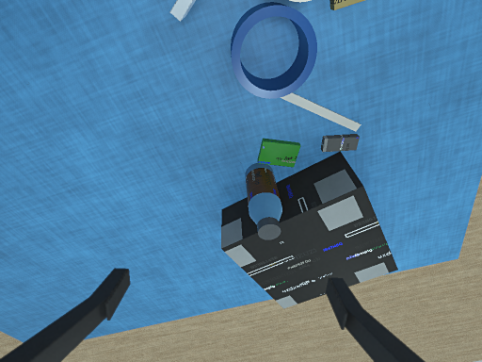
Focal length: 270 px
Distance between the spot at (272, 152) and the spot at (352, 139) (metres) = 0.123
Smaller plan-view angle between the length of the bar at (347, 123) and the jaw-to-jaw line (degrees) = 21
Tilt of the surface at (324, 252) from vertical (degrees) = 90
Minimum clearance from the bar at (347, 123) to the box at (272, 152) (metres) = 0.051
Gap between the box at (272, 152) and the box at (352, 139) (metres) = 0.035
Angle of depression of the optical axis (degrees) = 53
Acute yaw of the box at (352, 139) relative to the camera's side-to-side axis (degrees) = 2
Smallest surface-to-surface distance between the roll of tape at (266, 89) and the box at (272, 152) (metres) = 0.078
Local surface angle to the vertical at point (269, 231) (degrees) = 90
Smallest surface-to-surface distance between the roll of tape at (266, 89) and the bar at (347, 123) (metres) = 0.009
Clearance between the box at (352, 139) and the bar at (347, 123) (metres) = 0.005
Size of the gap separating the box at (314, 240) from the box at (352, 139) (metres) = 0.006
